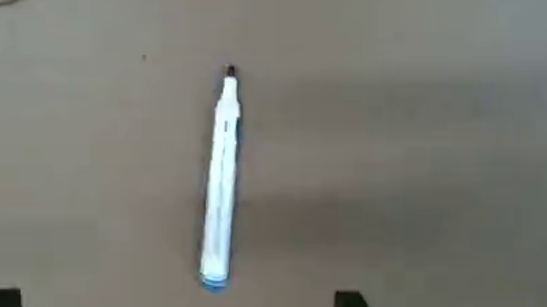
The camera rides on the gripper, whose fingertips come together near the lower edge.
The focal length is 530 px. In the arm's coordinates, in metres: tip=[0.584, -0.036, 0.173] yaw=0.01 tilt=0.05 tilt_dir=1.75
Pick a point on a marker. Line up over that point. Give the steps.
Marker: at (218, 177)
Going straight down, the gripper lands at: (203, 185)
Offset right in the picture ≈ 0.009 m
Offset up in the picture ≈ 0.006 m
Picture right, in the arm's axes = (cos(yaw), sin(yaw)) = (cos(0.01), sin(0.01)) = (1.000, 0.010)
Picture up, in the arm's axes = (-sin(yaw), cos(yaw)) = (-0.010, 1.000)
Move = offset right × picture right + offset up × picture up = 0.009 × (1.000, 0.010) + 0.006 × (-0.010, 1.000) = (0.009, 0.006) m
Target = tip + move = (0.584, -0.036) + (0.009, 0.006) = (0.593, -0.030) m
Distance to move = √(0.009² + 0.006²) = 0.011 m
Already lined up (within 0.02 m)? 0.011 < 0.02, so yes
